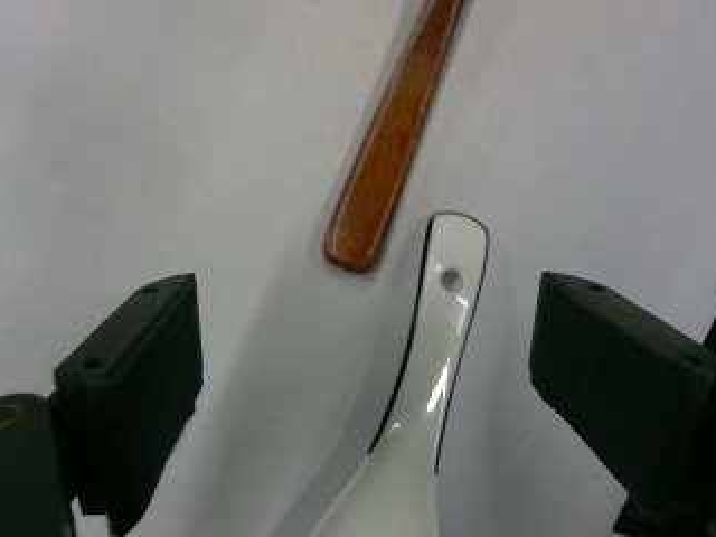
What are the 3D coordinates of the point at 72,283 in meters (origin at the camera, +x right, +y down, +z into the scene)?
(-0.080, 0.004, 0.132)

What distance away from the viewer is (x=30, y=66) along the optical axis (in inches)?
5.20

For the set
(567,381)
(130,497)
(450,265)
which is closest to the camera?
(130,497)

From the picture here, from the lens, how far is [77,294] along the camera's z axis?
132 millimetres

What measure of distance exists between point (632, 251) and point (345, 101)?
0.301 ft

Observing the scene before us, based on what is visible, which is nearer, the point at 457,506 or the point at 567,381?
the point at 567,381

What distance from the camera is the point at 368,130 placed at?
134 millimetres

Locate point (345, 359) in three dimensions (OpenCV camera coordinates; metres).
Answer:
(-0.004, 0.025, 0.136)

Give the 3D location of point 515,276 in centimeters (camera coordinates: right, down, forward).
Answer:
(4.4, 0.2, 13.9)

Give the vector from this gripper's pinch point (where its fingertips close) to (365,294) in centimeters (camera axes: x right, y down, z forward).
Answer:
(-0.1, 0.0, 2.3)

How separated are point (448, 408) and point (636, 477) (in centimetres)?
5.5

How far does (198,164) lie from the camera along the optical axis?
0.442 feet

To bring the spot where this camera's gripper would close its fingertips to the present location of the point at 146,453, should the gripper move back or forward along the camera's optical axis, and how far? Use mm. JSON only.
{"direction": "back", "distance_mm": 42}

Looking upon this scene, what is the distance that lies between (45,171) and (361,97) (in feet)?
0.30

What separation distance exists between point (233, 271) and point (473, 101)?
83 mm

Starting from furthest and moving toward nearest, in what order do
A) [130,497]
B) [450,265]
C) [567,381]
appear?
[450,265] → [567,381] → [130,497]

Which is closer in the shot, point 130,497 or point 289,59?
point 130,497

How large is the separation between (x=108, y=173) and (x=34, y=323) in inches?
1.85

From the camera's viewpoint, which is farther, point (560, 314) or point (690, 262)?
point (690, 262)

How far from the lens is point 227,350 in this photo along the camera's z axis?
0.13 metres

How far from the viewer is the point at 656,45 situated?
0.472 feet

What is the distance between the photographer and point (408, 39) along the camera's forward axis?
5.48 inches

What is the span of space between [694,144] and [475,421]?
0.331 feet

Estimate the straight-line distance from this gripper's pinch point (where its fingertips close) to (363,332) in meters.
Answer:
0.02

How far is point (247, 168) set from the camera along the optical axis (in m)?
0.14

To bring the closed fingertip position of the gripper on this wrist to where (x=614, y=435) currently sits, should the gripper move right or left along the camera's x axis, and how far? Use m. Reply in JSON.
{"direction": "right", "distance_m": 0.039}

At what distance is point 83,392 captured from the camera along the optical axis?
0.06 m
